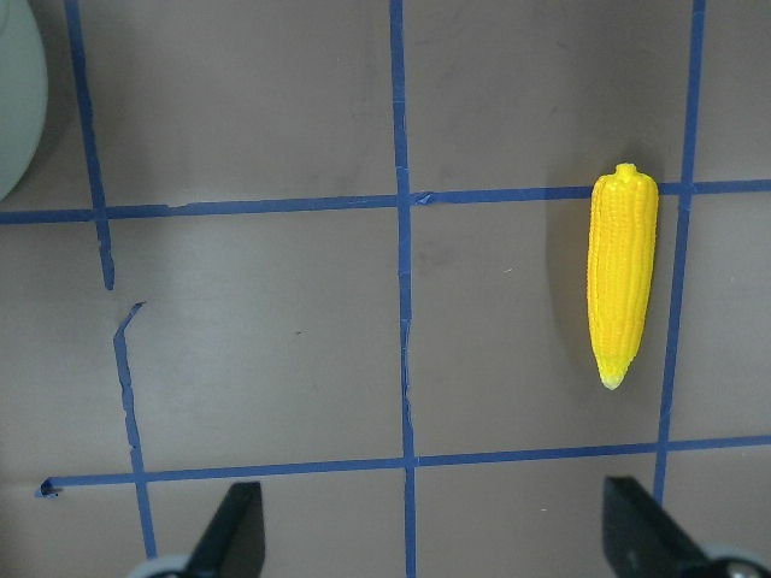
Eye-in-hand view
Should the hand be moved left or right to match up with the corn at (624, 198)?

Right

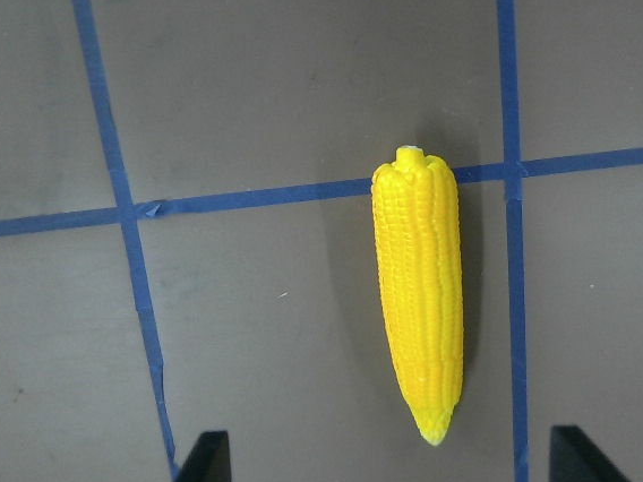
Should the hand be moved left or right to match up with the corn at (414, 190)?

Right

